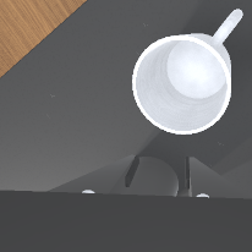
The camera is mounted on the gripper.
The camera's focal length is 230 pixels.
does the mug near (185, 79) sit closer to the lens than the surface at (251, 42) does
No.

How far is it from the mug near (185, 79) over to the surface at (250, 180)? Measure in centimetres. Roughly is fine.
My estimate is 17 cm.

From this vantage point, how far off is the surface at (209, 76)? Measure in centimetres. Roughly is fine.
27 cm.

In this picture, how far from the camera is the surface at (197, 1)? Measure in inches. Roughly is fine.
The surface at (197, 1) sits about 10 in away.

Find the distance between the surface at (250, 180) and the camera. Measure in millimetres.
I'd estimate 309 mm.

